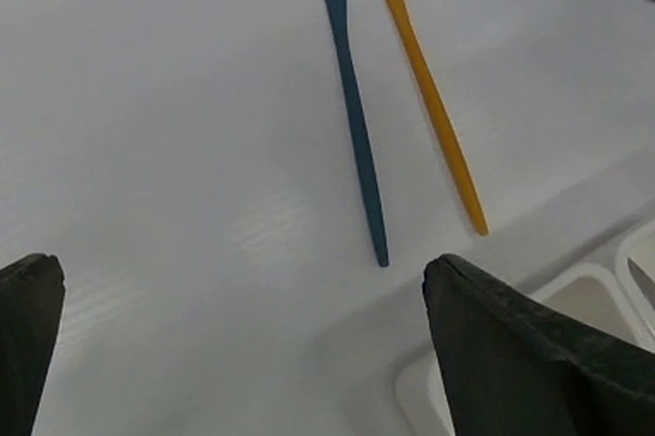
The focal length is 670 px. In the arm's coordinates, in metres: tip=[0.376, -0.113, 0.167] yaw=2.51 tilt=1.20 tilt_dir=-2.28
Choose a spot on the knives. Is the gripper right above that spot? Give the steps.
Knives: at (351, 98)
Where the gripper would land: (193, 331)
Gap right in the picture ≈ 0.075 m
Gap up in the picture ≈ 0.116 m
Picture right, in the arm's axes = (cos(yaw), sin(yaw)) = (cos(2.51), sin(2.51)) = (-0.807, 0.590)
Picture up, in the arm's axes = (-sin(yaw), cos(yaw)) = (-0.590, -0.807)
Move = gap right × picture right + gap up × picture up = 0.075 × (-0.807, 0.590) + 0.116 × (-0.590, -0.807) = (-0.129, -0.049) m
Goal = tip + move = (0.376, -0.113) + (-0.129, -0.049) = (0.247, -0.162) m
Distance to move = √((-0.129)² + (-0.049)²) = 0.138 m
Lined up (within 0.02 m)? 0.138 ≥ 0.02, so no
